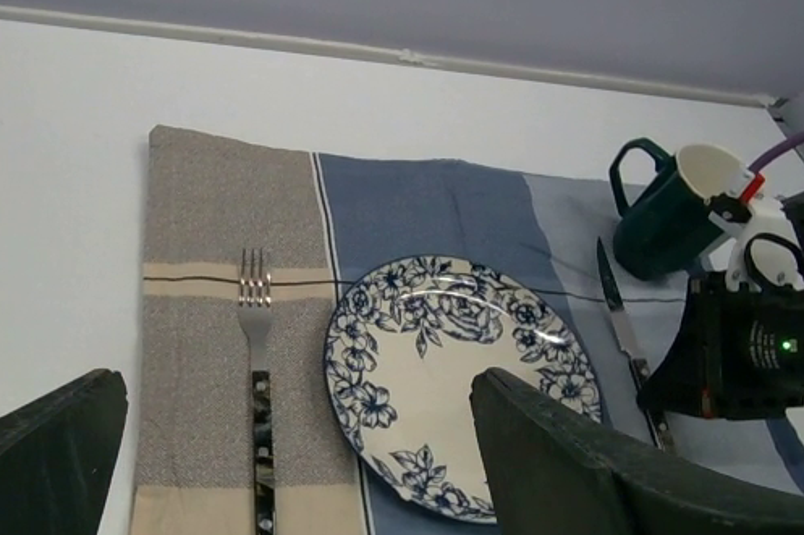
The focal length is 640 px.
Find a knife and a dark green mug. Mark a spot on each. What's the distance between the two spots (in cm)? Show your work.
Knife: at (639, 366), depth ~ 52.7 cm
Dark green mug: at (665, 228), depth ~ 53.6 cm
Offset across the image ~ 12.0 cm
Depth offset = 53.6 - 52.7 = 0.9 cm
Distance = sqrt(offset across the image**2 + depth offset**2) = sqrt(12.0**2 + 0.9**2) = 12.0 cm
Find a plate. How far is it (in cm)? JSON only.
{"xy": [424, 324], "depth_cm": 49.7}
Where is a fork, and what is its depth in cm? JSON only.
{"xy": [256, 280], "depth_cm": 48.5}
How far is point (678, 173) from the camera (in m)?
0.508
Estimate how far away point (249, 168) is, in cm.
54.5
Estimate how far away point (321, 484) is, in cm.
41.5
